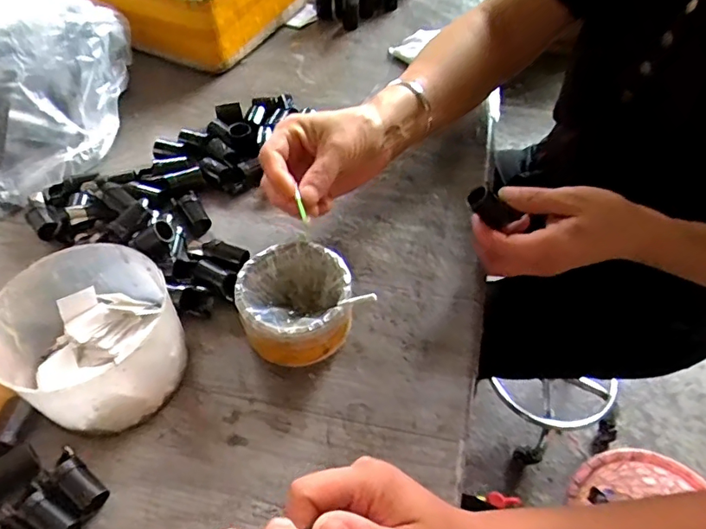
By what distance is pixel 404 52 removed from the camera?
25.63 inches

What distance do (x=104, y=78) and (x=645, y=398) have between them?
3.940 ft

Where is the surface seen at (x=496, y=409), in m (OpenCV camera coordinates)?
(0.316, 0.320, 1.148)

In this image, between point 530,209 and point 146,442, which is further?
point 530,209

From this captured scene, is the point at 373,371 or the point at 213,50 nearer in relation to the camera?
the point at 373,371

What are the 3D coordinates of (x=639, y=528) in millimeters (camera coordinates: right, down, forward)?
(172, 159, 312)

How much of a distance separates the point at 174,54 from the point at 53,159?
0.215 m

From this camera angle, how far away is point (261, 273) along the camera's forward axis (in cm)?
40.8

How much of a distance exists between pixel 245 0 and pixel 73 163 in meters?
0.279

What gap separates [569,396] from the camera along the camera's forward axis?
3.823 feet

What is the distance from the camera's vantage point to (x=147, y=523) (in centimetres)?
33.4

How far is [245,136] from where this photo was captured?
539mm

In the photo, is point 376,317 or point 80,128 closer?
point 376,317

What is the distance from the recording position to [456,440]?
369mm

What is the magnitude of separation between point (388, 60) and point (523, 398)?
0.792 m

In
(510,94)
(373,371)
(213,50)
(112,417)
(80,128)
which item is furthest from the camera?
(510,94)

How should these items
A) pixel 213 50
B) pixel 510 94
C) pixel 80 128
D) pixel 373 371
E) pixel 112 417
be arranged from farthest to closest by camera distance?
1. pixel 510 94
2. pixel 213 50
3. pixel 80 128
4. pixel 373 371
5. pixel 112 417

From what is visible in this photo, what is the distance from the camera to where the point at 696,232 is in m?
0.401

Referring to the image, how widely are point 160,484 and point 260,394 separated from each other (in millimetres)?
88

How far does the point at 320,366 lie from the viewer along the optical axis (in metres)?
0.404

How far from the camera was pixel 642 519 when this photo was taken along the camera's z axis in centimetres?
31.7

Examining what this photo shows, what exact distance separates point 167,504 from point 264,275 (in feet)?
0.564

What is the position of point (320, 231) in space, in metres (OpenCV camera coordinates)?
(-0.030, -0.031, 0.487)
